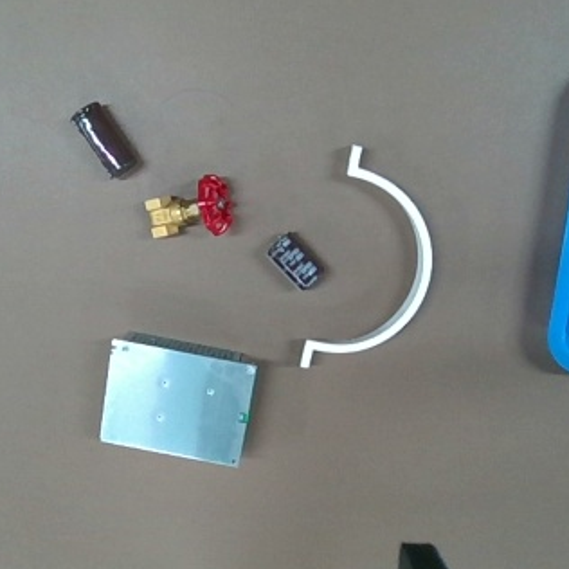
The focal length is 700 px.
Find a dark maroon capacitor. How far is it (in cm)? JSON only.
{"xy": [92, 119], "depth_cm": 59.0}
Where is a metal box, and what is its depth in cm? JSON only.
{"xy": [180, 395], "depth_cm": 62.1}
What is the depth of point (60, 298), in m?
0.649
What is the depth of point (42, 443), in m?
0.679
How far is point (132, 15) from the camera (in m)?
0.595
